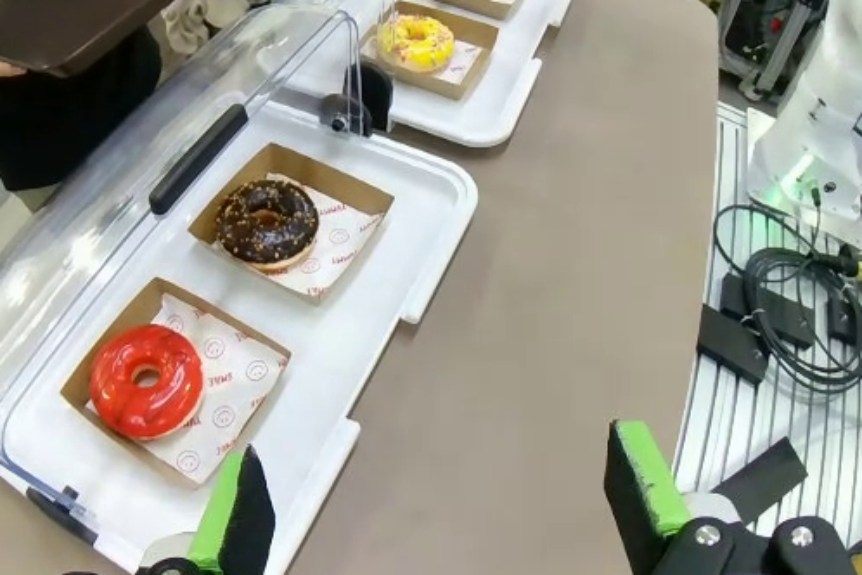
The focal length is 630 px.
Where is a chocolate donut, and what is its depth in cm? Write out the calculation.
Location: (265, 220)
Endpoints: (217, 221), (317, 221)
Size in the image = 317 - 217 = 100 px
Real size ~ 9.4 cm
Depth = focal length * real size / size in the image = 630 * 9.4 / 100 = 59.2 cm
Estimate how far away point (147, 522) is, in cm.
40.4
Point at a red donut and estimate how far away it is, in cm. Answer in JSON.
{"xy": [146, 378], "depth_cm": 47.4}
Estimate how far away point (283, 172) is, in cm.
64.0
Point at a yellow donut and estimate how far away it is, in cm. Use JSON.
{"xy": [416, 38], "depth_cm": 80.2}
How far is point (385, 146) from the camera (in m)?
0.674
